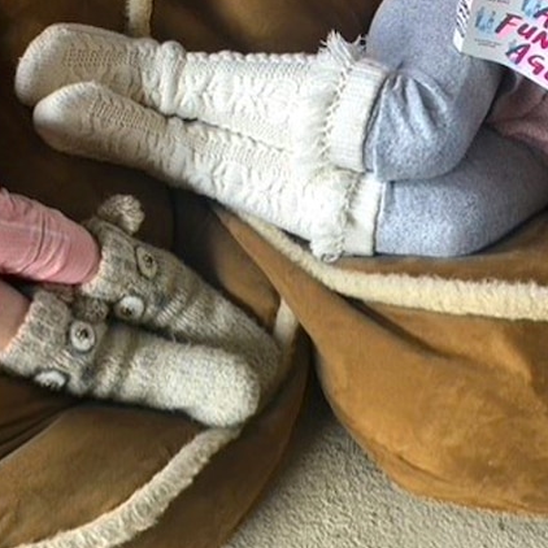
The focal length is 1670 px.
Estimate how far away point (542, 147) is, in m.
1.703
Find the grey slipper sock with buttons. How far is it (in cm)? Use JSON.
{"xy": [127, 365], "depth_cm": 162.0}
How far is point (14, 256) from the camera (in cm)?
159.5
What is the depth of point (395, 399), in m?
1.609
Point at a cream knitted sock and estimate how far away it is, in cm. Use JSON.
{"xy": [221, 86], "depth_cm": 172.8}
